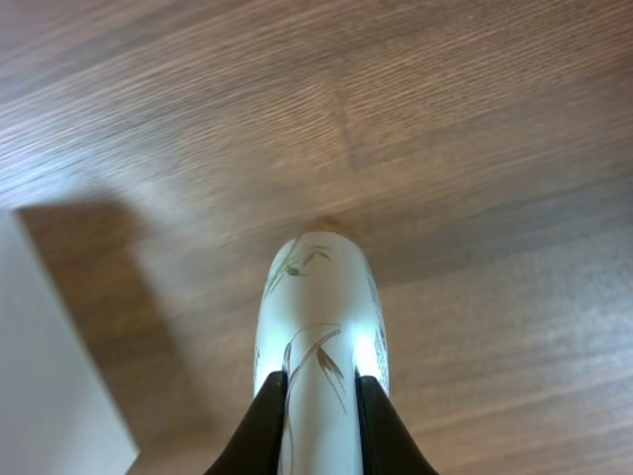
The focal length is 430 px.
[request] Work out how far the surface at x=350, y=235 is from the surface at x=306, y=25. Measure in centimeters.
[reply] Approximately 11.7 cm
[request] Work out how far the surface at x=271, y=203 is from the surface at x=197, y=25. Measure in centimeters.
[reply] Approximately 10.5 cm
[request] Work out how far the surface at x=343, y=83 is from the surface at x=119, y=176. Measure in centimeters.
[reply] Approximately 14.3 cm
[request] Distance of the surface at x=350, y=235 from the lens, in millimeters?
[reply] Approximately 251 mm
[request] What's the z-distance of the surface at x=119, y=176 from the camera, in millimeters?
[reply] Approximately 258 mm
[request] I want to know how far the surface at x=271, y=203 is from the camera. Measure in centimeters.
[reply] Approximately 25.2 cm
